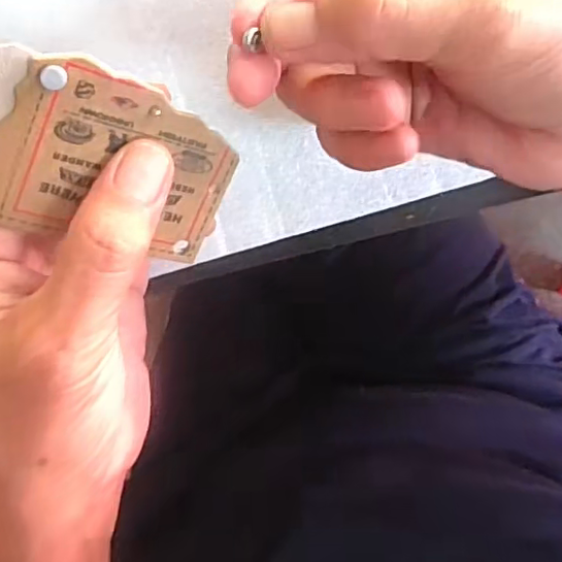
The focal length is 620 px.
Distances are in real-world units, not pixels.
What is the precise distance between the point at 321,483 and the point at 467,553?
3.11 inches

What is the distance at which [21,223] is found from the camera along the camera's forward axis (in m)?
0.180

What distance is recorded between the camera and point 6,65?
0.500 feet

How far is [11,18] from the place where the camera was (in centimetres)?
22.8

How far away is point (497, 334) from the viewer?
0.417 meters

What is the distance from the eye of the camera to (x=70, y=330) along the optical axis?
0.553ft

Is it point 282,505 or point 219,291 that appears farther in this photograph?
point 219,291

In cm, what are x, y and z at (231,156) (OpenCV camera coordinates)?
(-1.6, -4.0, 19.2)

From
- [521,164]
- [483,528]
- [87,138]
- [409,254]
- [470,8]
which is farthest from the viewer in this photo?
[409,254]

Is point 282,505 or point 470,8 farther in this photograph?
point 282,505

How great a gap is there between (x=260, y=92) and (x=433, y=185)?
9.9cm

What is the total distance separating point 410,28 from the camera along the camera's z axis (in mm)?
152

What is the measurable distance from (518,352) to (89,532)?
0.293 meters

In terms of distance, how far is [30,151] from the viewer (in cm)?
16.7

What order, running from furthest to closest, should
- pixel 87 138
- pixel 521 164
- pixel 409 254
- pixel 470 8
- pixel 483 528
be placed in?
pixel 409 254, pixel 483 528, pixel 521 164, pixel 87 138, pixel 470 8

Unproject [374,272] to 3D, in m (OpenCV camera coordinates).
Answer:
(0.059, -0.009, 0.403)

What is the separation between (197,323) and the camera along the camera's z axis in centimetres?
41.0

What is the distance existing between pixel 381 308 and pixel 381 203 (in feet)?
0.540

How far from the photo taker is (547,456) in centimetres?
36.6

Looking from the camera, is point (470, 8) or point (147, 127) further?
point (147, 127)

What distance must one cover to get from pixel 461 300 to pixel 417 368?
0.177ft

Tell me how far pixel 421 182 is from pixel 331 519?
0.180m

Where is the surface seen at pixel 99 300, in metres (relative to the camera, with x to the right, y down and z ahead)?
(-0.050, 0.004, 0.171)
